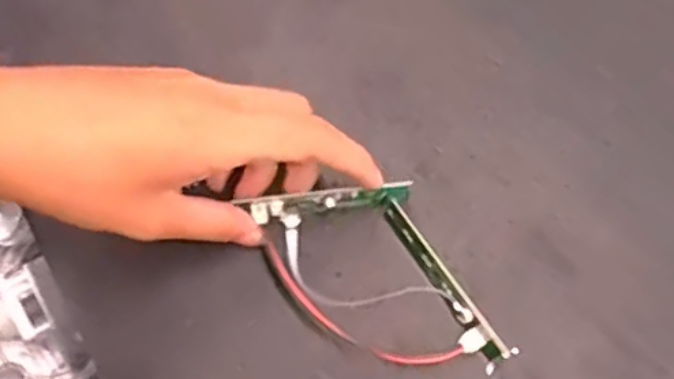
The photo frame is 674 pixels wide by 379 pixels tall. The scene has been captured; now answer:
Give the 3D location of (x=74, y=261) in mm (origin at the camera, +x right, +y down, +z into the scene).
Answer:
(-118, 32, 347)

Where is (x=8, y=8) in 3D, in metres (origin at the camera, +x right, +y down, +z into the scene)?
(-0.175, -0.096, 0.410)

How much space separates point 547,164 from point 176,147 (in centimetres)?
17.9

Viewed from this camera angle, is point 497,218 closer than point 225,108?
No

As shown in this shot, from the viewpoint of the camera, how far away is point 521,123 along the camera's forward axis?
1.246 feet

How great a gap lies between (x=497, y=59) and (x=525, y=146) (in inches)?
1.86

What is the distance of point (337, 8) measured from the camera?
40.1 cm

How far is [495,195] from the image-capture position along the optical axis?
0.371m

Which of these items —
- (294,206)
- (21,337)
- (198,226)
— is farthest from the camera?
(21,337)

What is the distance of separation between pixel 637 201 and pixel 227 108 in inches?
7.63

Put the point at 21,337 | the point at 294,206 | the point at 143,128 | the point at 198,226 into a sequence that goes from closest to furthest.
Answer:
the point at 143,128, the point at 198,226, the point at 294,206, the point at 21,337

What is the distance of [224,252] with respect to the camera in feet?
1.173

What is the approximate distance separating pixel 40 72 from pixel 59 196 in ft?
0.169

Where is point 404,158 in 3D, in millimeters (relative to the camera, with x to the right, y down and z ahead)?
(33, -15, 376)

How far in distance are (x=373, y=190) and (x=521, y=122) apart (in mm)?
84

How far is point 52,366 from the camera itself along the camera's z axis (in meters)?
0.606

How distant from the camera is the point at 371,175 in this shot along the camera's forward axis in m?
0.337

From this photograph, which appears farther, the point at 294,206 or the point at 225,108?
the point at 294,206

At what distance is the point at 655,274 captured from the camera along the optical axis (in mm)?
352

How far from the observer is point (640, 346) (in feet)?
1.131

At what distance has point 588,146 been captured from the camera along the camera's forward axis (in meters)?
0.374

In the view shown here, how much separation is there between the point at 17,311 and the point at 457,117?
398 mm

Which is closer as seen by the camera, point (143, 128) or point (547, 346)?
point (143, 128)
